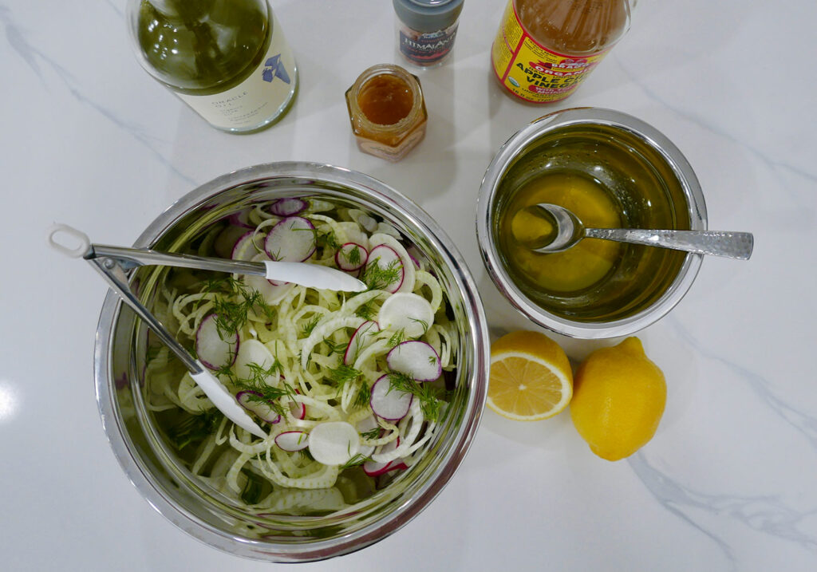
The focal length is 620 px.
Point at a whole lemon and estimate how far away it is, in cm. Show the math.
Location: (617, 400)
Opposite edges: (608, 460), (629, 337)
Span in pixels = √((629 − 608)² + (460 − 337)²) = 125 px
Real span ≈ 9.2 cm
Distance from the camera = focal length × real span ÷ span in pixels = 620 × 9.2 ÷ 125 = 45.6 cm
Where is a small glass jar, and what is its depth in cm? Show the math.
Location: (387, 111)
Opposite edges: (380, 64), (393, 160)
Span in pixels = √((393 − 380)² + (160 − 64)²) = 97 px
Real span ≈ 7.3 cm
Distance from the camera = focal length × real span ÷ span in pixels = 620 × 7.3 ÷ 97 = 46.7 cm
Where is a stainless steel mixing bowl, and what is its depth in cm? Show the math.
Location: (173, 473)
Opposite edges: (209, 542), (372, 179)
Span in pixels = √((372 − 209)² + (542 − 179)²) = 398 px
Real span ≈ 25.2 cm
Distance from the camera = focal length × real span ÷ span in pixels = 620 × 25.2 ÷ 398 = 39.3 cm
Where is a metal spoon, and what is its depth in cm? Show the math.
Location: (647, 237)
Opposite edges: (519, 240), (751, 245)
Span in pixels = √((751 − 519)² + (245 − 240)²) = 232 px
Real span ≈ 15.0 cm
Distance from the camera = focal length × real span ÷ span in pixels = 620 × 15.0 ÷ 232 = 40.1 cm
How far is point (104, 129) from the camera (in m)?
0.520
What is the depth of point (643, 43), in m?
0.521
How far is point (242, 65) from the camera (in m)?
0.412
